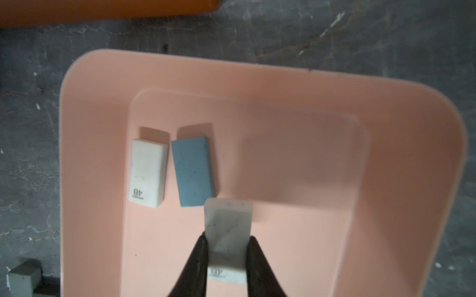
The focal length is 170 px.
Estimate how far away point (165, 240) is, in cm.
13.5
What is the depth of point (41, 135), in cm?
14.4
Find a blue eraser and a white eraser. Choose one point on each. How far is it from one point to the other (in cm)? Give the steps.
Blue eraser: pixel (191, 152), depth ~ 11.6 cm
White eraser: pixel (147, 152), depth ~ 12.1 cm
Offset in the image plane ~ 3.2 cm
Depth offset = 12.1 - 11.6 = 0.5 cm
Straight-line distance = sqrt(offset in the image plane**2 + depth offset**2) = sqrt(3.2**2 + 0.5**2) = 3.2 cm
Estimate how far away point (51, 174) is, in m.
0.147
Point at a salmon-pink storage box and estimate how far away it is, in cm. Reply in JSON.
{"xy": [341, 151], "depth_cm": 11.2}
